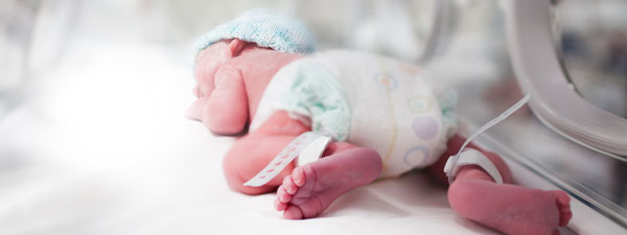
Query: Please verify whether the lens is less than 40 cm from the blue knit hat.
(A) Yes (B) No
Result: B
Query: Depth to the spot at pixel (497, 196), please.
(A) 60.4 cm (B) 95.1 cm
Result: A
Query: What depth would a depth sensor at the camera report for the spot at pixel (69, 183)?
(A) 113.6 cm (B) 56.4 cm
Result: B
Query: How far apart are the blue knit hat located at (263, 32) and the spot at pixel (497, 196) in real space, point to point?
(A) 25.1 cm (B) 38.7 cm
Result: A
